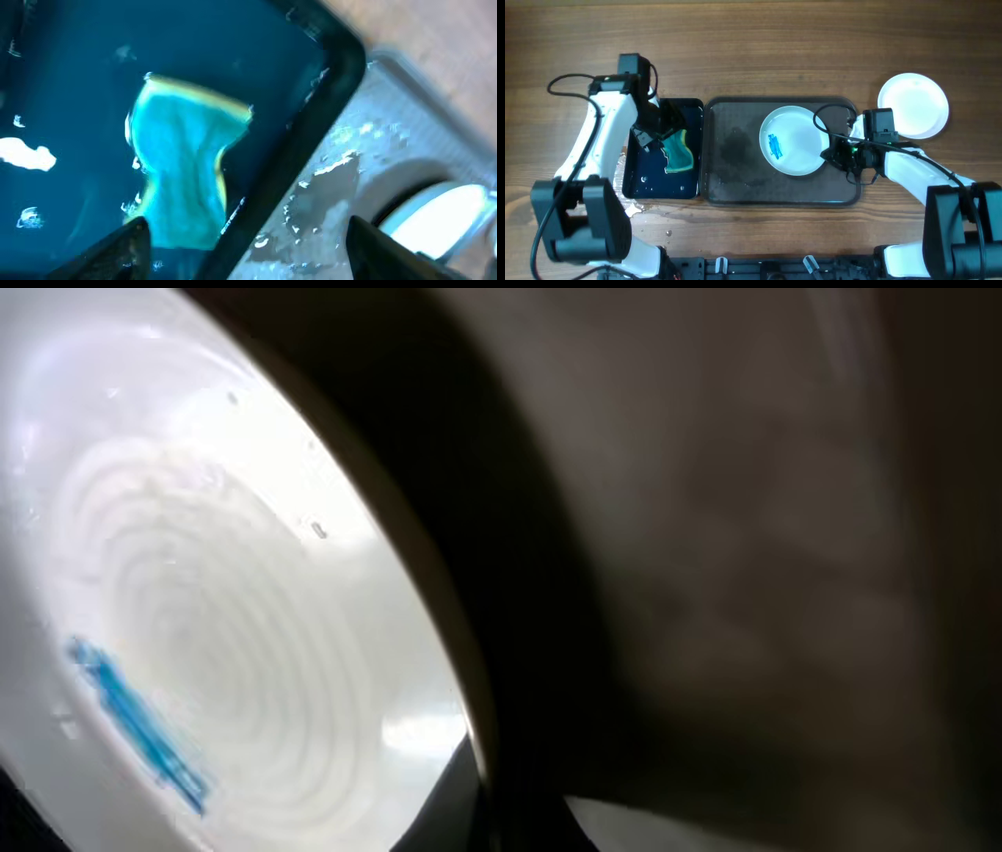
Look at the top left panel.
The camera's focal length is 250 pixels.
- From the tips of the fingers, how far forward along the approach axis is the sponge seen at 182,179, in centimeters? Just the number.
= 6.5
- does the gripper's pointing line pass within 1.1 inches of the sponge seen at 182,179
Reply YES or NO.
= NO
